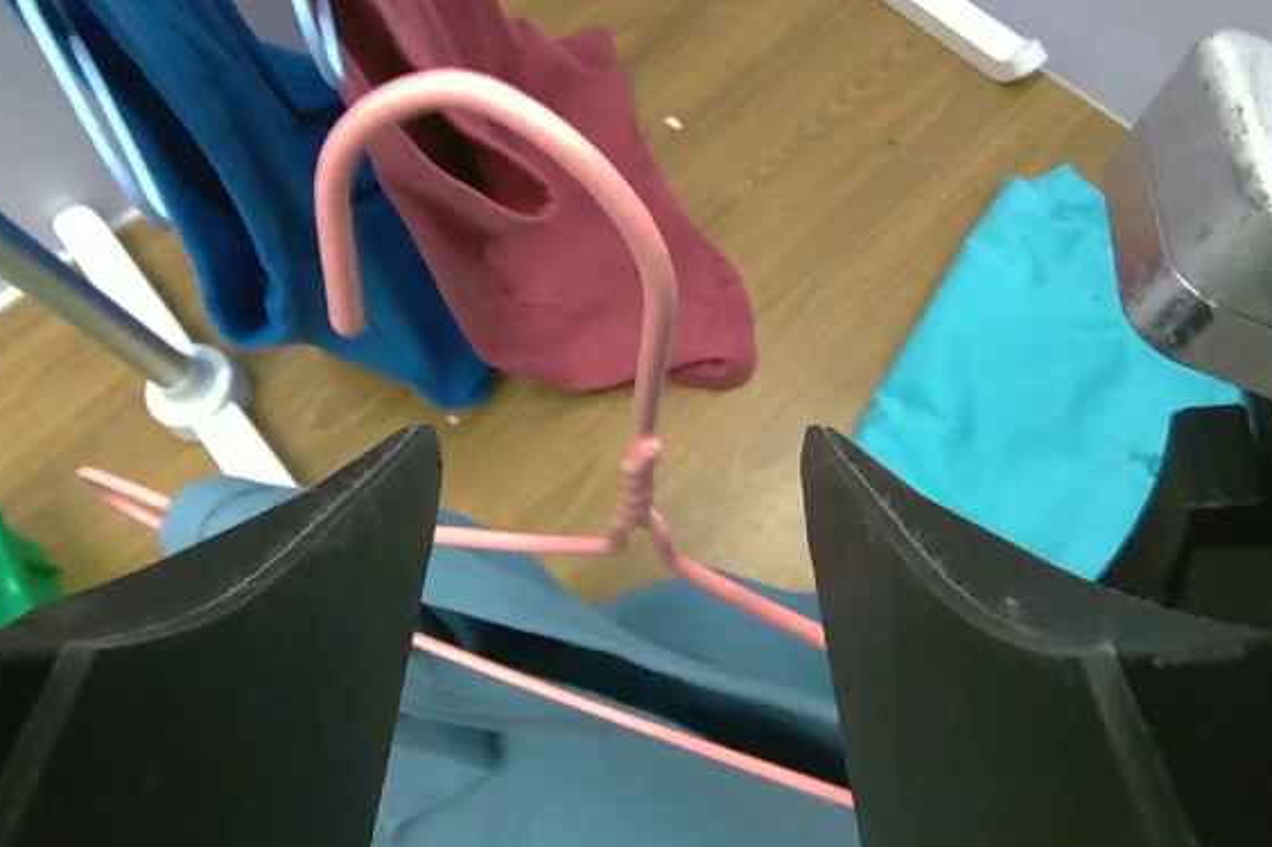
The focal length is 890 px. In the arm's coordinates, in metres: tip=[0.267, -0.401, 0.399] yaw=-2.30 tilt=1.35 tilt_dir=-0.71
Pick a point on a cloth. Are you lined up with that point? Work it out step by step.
Cloth: at (229, 111)
Spot straight below the gripper: (695, 685)
Offset right in the image ≈ -0.164 m
Offset up in the image ≈ 0.176 m
Image right, in the arm's axes = (cos(yaw), sin(yaw)) = (cos(-2.30), sin(-2.30)) = (-0.666, -0.746)
Image up, in the arm's axes = (-sin(yaw), cos(yaw)) = (0.746, -0.666)
Move = offset right × image right + offset up × image up = -0.164 × (-0.666, -0.746) + 0.176 × (0.746, -0.666) = (0.241, 0.005) m
New position = tip + move = (0.267, -0.401) + (0.241, 0.005) = (0.508, -0.396) m
Distance to move = √(0.241² + 0.005²) = 0.241 m
Lined up (within 0.02 m)? 0.241 ≥ 0.02, so no
